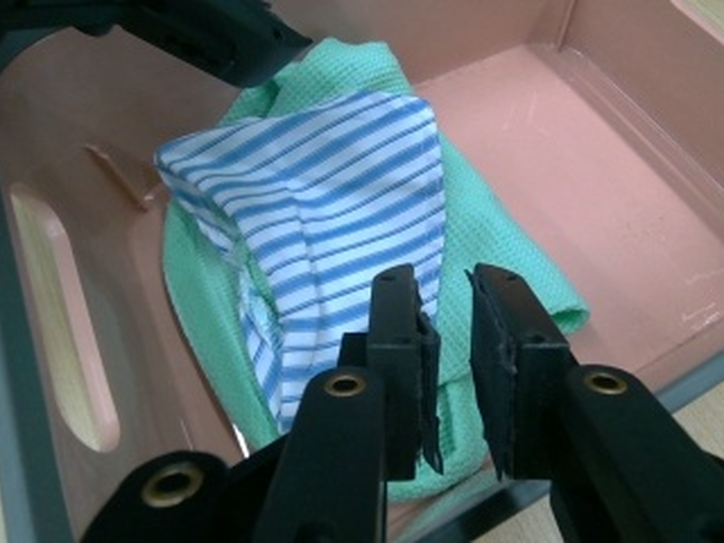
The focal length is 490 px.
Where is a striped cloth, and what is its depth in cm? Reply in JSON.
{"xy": [308, 186], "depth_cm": 18.6}
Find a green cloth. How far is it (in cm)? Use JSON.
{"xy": [340, 69], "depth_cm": 19.6}
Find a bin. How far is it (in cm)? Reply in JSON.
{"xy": [684, 175], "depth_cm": 22.6}
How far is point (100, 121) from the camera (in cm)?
18.6
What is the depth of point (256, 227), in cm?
16.9
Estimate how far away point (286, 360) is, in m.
0.158
